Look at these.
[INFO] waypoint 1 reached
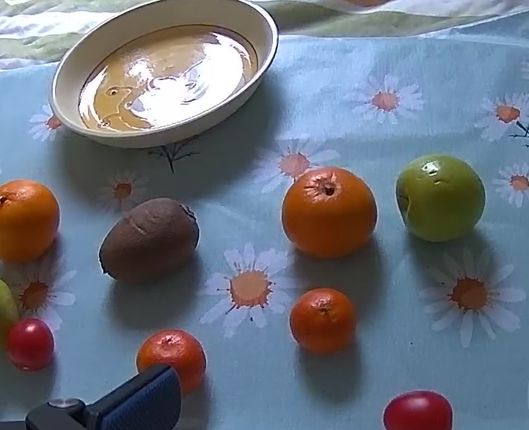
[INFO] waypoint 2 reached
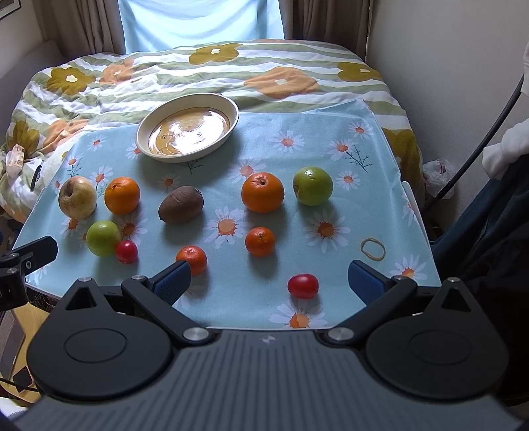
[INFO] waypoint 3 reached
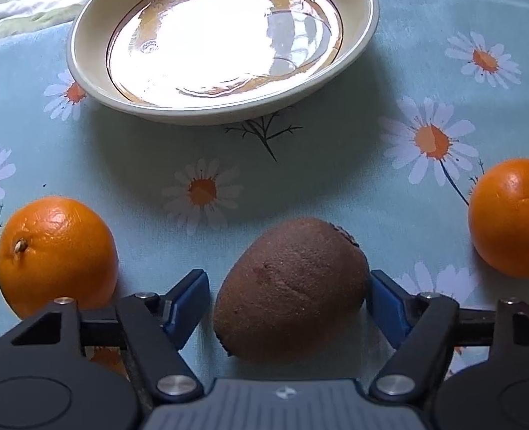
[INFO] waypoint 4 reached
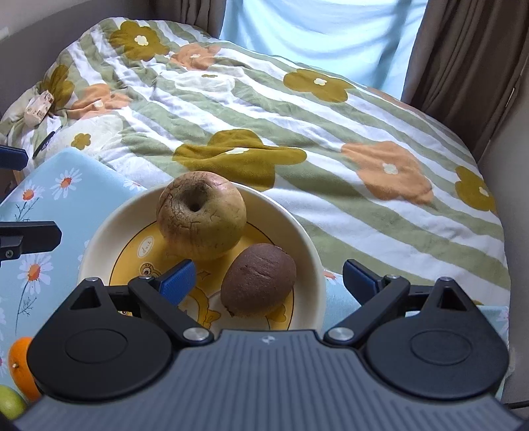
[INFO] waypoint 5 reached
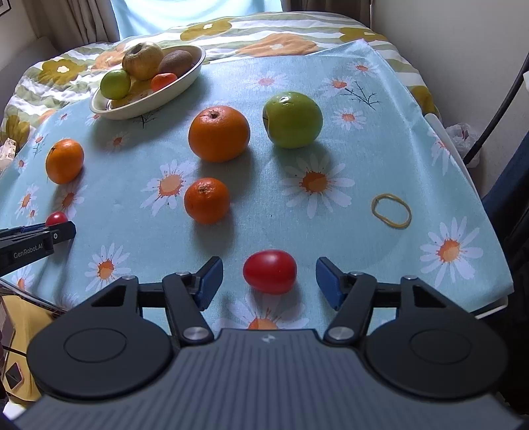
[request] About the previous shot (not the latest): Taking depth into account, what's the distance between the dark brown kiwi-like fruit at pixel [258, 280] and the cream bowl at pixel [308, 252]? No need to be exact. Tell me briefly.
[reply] 5 cm or so.
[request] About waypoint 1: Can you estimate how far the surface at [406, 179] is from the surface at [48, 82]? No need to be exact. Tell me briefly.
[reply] ~37 cm
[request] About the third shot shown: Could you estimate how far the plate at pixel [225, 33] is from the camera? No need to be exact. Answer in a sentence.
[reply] It's 22 cm away.
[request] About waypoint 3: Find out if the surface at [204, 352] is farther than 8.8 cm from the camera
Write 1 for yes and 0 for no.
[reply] 1
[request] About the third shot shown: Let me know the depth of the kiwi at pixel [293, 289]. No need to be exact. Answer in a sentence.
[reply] I'd estimate 12 cm.
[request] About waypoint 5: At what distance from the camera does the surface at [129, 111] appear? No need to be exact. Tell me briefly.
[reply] About 27 cm.
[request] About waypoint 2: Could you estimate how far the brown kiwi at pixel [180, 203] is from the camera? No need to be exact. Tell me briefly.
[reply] Maybe 31 cm.
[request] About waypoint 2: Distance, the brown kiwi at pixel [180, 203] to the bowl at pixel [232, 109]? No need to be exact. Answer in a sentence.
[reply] My estimate is 23 cm.
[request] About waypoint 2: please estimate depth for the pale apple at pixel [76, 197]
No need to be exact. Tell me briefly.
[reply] Looks like 30 cm.
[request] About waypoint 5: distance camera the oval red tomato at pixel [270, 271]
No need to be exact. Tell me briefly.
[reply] Somewhere near 13 cm.
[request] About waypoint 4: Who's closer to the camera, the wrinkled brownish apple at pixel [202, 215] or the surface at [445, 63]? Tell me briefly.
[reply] The wrinkled brownish apple at pixel [202, 215], it seems.
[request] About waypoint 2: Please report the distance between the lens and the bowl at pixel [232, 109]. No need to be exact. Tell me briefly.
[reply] Around 45 cm.
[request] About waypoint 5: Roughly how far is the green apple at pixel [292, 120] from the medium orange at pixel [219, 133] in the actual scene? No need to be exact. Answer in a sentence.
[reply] They're about 6 cm apart.
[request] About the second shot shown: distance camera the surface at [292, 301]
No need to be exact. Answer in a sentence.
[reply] It's 27 cm away.
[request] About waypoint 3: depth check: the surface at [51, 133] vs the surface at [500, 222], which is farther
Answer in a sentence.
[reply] The surface at [51, 133] is the more distant one.
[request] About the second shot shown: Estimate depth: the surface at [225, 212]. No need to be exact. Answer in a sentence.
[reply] It's roughly 35 cm from the lens.
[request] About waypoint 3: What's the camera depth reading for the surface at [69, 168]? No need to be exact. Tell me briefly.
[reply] About 20 cm.
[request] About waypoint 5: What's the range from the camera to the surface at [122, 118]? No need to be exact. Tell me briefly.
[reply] Roughly 28 cm.
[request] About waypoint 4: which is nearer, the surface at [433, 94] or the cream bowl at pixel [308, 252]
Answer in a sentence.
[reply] The cream bowl at pixel [308, 252] sits closer.
